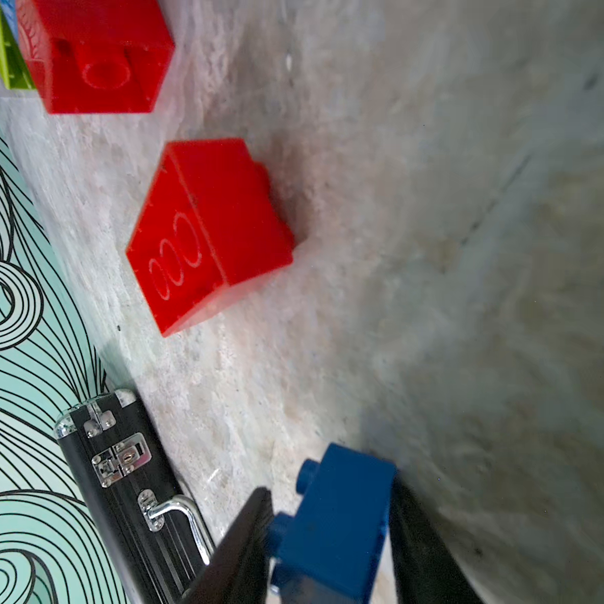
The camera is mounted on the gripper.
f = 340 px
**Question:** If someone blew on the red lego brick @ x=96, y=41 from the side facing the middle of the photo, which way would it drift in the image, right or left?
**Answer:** Left.

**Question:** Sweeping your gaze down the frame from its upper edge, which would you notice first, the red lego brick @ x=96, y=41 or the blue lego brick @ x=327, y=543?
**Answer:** The red lego brick.

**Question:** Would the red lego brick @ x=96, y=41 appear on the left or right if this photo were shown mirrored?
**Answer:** Right.

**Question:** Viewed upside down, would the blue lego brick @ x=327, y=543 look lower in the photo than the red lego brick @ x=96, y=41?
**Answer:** No.

